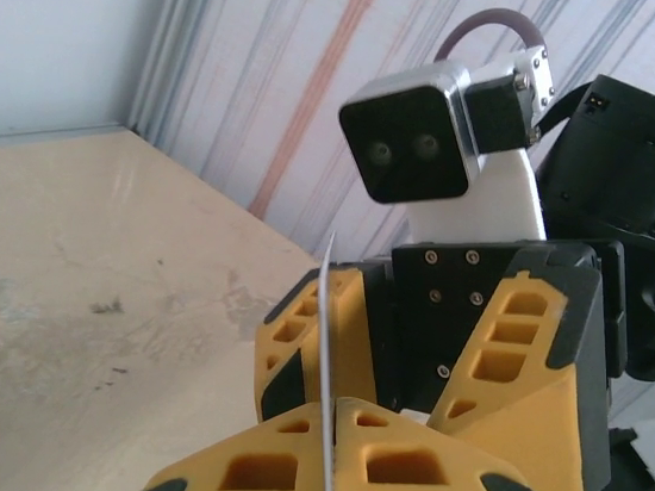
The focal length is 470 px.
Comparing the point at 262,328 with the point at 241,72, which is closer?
the point at 262,328

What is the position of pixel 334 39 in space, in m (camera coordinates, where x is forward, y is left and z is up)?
(0.677, -0.010, 0.299)

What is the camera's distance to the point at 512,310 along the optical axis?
0.13 m

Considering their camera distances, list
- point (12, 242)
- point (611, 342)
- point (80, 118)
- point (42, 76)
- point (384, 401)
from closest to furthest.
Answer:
point (611, 342)
point (384, 401)
point (12, 242)
point (42, 76)
point (80, 118)

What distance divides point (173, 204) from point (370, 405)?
599mm

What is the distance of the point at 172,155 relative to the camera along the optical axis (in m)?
0.82

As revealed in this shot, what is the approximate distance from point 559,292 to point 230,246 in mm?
534

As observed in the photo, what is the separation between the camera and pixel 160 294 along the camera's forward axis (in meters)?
0.48

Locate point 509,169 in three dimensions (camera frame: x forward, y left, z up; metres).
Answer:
(0.159, -0.062, 0.026)

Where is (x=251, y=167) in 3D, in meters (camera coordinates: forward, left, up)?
(0.778, 0.126, 0.130)

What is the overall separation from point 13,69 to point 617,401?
3.199 ft

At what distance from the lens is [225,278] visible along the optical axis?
22.05 inches

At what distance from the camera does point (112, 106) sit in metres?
0.82

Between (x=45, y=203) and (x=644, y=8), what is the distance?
2.379ft

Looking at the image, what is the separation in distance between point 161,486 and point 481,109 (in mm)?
137

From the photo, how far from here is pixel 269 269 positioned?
0.62m

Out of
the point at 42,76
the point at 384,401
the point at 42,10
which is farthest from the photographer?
the point at 42,76

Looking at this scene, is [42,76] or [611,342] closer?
[611,342]

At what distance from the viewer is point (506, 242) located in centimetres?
17.1

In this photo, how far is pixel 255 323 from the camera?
1.704 ft

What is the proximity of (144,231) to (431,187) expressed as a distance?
47.1 cm

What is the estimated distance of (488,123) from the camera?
15.1cm

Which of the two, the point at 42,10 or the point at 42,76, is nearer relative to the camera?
the point at 42,10
